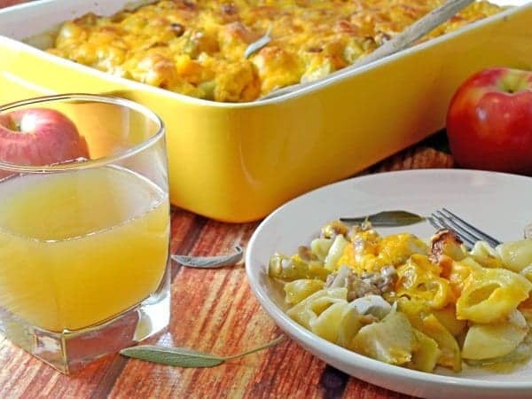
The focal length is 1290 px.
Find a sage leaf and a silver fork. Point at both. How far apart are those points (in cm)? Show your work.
Sage leaf: pixel (185, 355), depth ≈ 68.8 cm
Silver fork: pixel (460, 228), depth ≈ 81.0 cm
Offset in the image plane ≈ 17.8 cm
Depth offset = 81.0 − 68.8 = 12.2 cm
Total distance = √(offset in the image plane² + depth offset²) = √(17.8² + 12.2²) = 21.6 cm
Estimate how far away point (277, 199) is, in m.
0.828
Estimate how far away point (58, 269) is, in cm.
65.8
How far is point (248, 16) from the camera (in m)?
1.015
